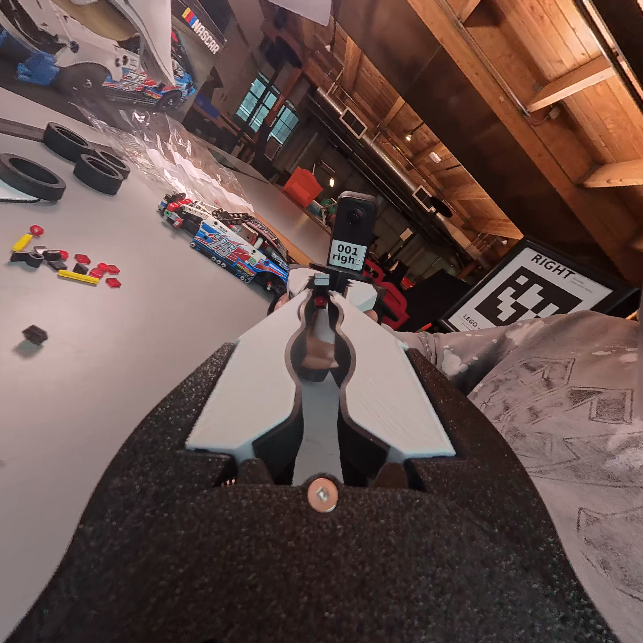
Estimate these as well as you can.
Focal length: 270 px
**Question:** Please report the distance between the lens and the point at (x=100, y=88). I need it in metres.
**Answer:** Its depth is about 0.426 m.

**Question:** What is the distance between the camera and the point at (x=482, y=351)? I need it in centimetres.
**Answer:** About 40.2 cm.

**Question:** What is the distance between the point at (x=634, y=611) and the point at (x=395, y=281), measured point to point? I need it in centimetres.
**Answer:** Close to 489.7 cm.

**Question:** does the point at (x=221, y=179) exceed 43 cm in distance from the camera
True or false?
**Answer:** True.

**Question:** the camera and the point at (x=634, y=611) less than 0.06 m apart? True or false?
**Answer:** False.

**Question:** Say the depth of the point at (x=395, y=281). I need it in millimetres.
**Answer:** The camera is 4832 mm from the point at (x=395, y=281).

